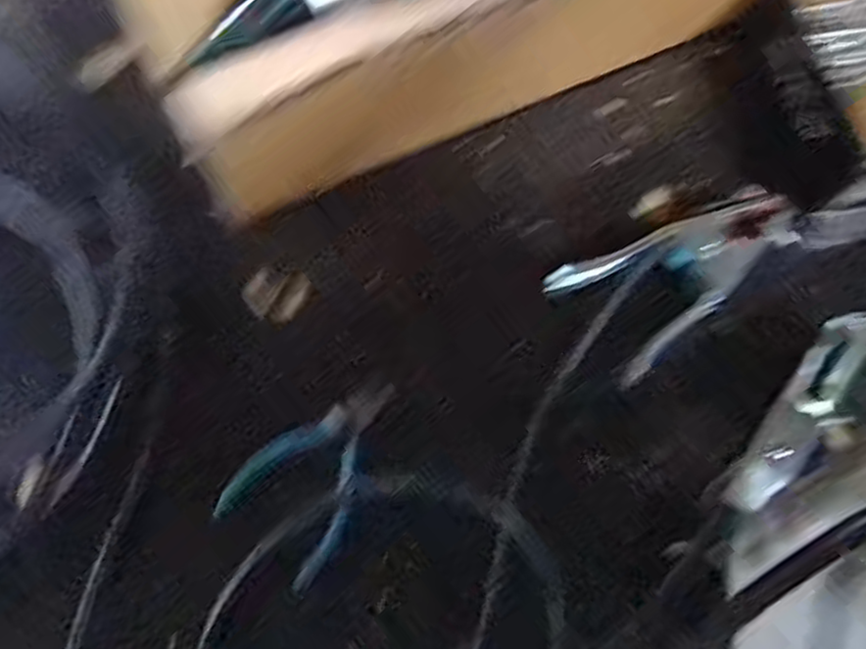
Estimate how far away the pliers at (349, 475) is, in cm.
43.2
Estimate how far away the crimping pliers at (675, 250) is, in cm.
46.4
